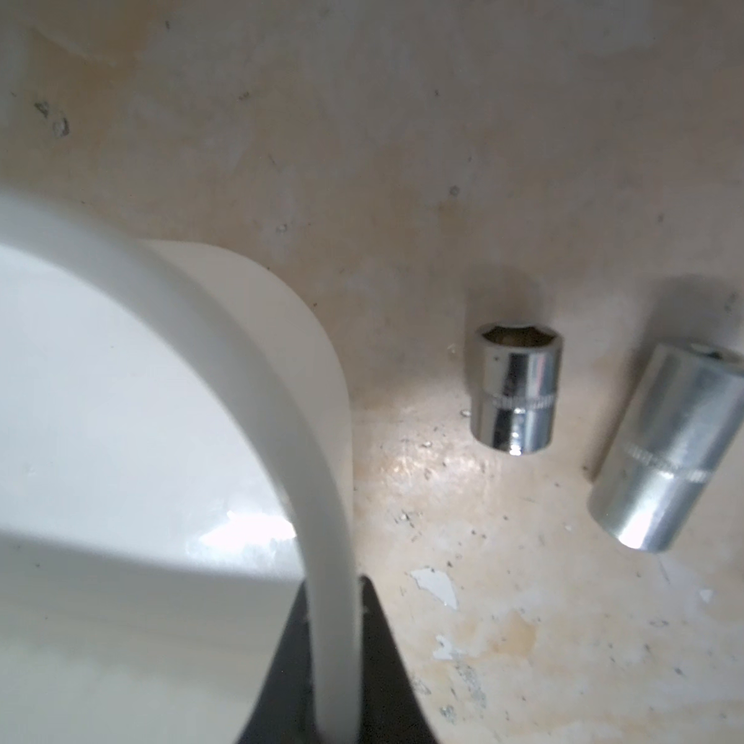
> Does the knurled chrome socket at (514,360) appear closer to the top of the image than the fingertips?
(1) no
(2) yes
(2) yes
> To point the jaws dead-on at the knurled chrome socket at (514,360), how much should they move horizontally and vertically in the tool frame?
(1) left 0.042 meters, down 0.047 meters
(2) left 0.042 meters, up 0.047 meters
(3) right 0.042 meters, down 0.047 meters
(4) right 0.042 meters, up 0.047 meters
(4) right 0.042 meters, up 0.047 meters
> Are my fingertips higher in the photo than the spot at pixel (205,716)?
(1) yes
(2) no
(1) yes
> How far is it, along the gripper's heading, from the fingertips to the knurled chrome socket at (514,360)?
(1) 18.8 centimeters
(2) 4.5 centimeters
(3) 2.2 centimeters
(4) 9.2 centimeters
(3) 2.2 centimeters
